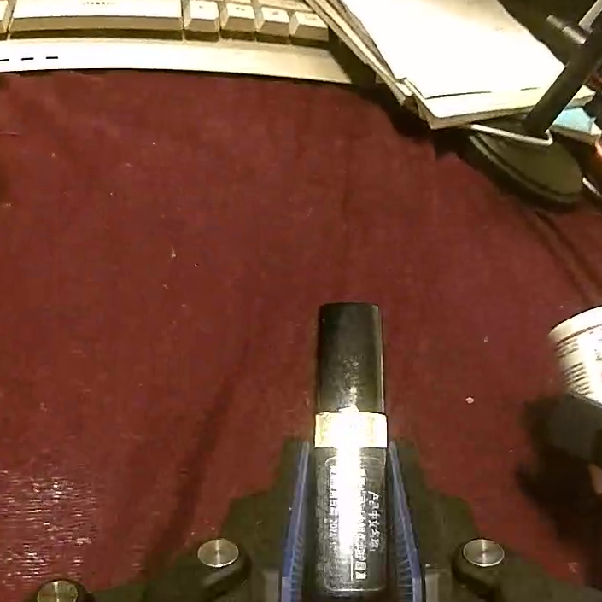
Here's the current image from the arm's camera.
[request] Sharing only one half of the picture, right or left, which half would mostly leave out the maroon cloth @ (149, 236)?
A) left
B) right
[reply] B
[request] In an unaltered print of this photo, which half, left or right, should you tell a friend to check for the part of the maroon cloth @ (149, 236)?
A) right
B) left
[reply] B
